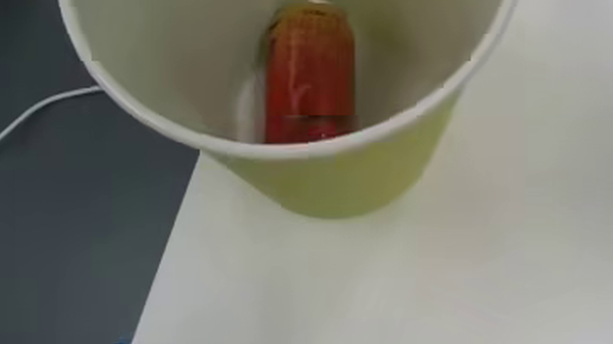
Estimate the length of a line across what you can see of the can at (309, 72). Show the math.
True size ≈ 5.8 cm
Edge pixels: (266, 71), (352, 73)
Size in the image = sqrt((352 - 266)^2 + (73 - 71)^2) = 86 px
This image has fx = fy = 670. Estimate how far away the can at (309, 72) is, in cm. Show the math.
Distance from the camera = focal length * true size / size in the image = 670 * 5.8 / 86 = 45.2 cm
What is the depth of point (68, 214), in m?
1.277
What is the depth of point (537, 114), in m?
0.522
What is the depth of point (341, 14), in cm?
48.6
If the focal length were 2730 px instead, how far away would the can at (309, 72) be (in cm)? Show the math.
Distance from the camera = focal length * true size / size in the image = 2730 * 5.8 / 86 = 184.1 cm
